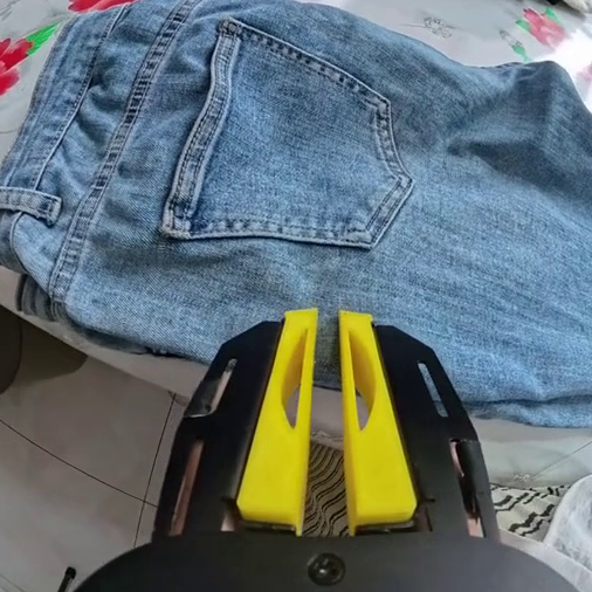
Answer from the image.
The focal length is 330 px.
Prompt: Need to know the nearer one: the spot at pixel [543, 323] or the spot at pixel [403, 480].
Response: spot at pixel [403, 480]

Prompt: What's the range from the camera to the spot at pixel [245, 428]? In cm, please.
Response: 7.7

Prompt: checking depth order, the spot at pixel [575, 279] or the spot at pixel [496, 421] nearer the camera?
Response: spot at pixel [496, 421]

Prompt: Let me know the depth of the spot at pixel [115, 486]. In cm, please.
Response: 93.9

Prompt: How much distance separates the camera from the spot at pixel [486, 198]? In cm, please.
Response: 25.6

